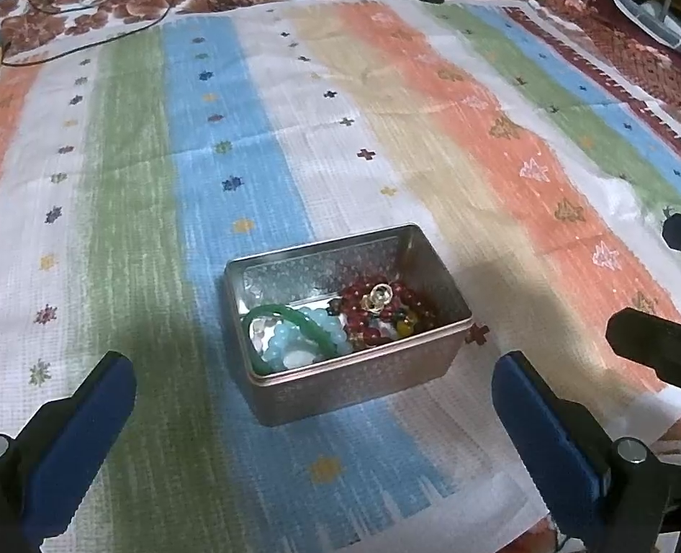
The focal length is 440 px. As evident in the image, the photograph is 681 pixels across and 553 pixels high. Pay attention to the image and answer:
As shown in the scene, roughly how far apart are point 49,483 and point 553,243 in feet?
1.42

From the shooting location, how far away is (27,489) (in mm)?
57

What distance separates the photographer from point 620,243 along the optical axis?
0.41m

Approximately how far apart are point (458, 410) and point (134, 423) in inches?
8.58

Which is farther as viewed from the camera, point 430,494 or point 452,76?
point 452,76

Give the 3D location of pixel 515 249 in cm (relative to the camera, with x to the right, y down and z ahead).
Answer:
(16.2, -2.3, 38.8)

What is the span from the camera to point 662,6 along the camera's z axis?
31.68 inches

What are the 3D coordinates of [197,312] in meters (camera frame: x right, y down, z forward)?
(-0.109, 0.029, 0.326)

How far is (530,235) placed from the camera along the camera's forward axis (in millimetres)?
403

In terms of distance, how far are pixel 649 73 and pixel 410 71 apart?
611 mm

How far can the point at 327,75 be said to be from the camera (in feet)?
1.81

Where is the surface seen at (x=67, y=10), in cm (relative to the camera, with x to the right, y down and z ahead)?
(-55.9, -53.6, 65.7)

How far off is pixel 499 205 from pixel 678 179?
34.2 centimetres

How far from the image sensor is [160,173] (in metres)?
0.42

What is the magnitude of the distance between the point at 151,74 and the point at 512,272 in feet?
1.74

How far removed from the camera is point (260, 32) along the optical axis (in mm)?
631

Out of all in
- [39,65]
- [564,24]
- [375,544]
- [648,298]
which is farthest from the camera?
[564,24]

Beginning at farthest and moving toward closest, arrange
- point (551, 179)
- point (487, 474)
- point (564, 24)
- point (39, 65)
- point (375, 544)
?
point (564, 24) → point (39, 65) → point (551, 179) → point (487, 474) → point (375, 544)

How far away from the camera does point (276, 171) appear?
17.03 inches

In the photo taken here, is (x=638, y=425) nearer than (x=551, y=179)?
Yes

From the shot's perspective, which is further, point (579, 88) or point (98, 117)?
point (579, 88)

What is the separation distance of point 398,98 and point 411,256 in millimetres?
288

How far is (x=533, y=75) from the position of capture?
628mm
